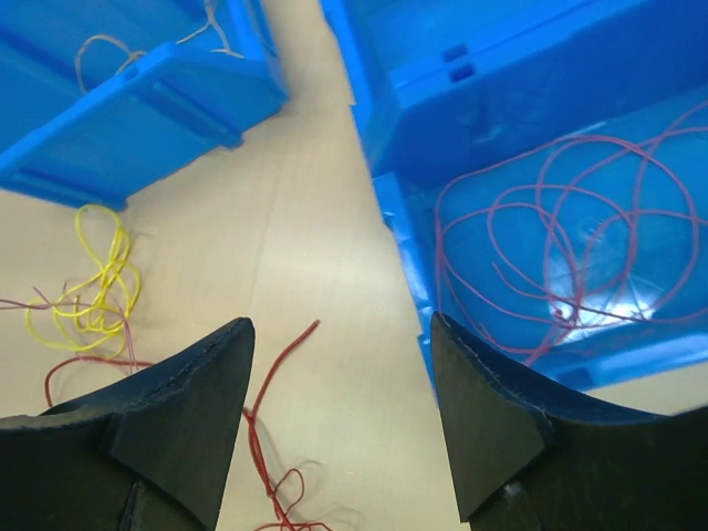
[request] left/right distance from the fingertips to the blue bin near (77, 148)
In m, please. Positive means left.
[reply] 0.20
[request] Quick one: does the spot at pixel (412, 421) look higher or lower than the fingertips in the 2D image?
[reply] lower
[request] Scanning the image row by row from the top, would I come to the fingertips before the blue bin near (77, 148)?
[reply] no
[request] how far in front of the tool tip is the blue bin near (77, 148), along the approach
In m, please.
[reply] 0.19
